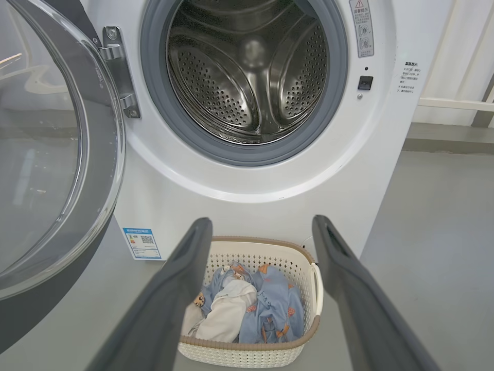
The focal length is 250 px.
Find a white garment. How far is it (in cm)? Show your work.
Position in the image: (234, 299)
Edges: (212, 304), (242, 320)
Size in the image = √((242 − 212)² + (320 − 304)²) = 34 px
True size ≈ 6.2 cm
Distance = focal length × true size ÷ size in the image = 250 × 6.2 ÷ 34 = 45.6 cm
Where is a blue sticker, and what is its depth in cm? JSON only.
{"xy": [140, 237], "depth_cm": 57.6}
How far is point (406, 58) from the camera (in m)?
0.37
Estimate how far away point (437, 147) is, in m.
1.31
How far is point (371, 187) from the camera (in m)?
0.51
